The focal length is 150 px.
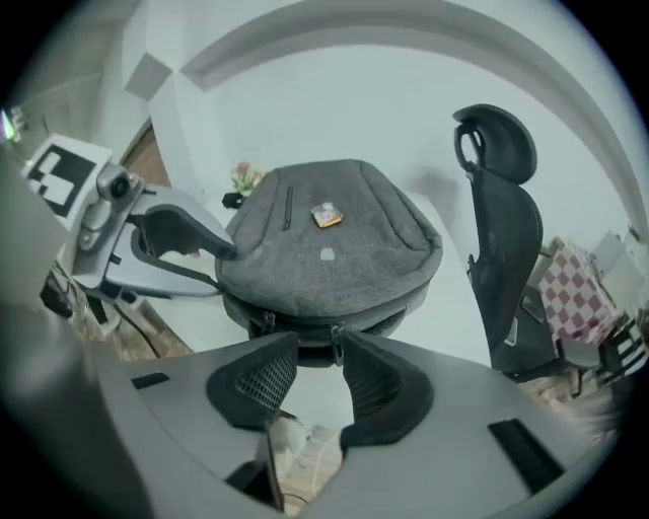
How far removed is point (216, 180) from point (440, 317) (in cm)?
116.4

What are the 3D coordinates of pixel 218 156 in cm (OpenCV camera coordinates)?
(-64.8, -61.8, 73.3)

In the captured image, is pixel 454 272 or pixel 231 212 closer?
pixel 454 272

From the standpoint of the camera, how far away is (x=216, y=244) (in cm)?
13.3

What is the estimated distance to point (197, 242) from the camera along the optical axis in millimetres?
130

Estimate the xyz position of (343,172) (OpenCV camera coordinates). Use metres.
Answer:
(0.046, -0.201, 0.338)

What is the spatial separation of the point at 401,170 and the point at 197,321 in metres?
0.817

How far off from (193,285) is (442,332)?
0.274 metres

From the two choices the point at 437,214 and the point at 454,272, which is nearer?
the point at 454,272

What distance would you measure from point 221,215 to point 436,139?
2.791ft

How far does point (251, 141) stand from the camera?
65.4 cm

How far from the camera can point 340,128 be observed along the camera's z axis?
537mm

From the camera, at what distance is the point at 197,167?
0.641 metres

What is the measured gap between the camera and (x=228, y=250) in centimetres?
14.4

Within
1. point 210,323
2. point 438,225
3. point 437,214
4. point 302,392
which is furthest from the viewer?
point 437,214

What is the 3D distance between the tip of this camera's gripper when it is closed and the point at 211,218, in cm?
15.3

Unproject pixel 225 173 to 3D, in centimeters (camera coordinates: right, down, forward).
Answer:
(-63.7, -53.9, 82.2)

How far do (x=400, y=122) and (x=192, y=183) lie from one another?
1.130m

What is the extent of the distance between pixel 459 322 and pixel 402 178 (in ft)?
2.152

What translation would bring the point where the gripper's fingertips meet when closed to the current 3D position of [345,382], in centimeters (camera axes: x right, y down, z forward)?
(2.8, 6.9, 1.7)

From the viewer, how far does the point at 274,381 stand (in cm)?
7.9

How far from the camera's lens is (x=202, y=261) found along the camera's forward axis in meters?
0.263

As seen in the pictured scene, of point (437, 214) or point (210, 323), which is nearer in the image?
point (210, 323)

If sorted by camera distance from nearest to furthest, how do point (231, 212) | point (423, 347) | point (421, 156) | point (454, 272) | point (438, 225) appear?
point (423, 347), point (454, 272), point (438, 225), point (231, 212), point (421, 156)

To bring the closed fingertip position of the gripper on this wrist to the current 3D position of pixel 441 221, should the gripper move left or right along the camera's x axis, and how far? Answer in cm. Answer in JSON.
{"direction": "right", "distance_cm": 30.9}

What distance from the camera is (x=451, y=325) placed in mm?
151

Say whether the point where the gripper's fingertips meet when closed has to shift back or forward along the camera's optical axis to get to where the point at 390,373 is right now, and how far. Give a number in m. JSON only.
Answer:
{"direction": "back", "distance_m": 0.049}
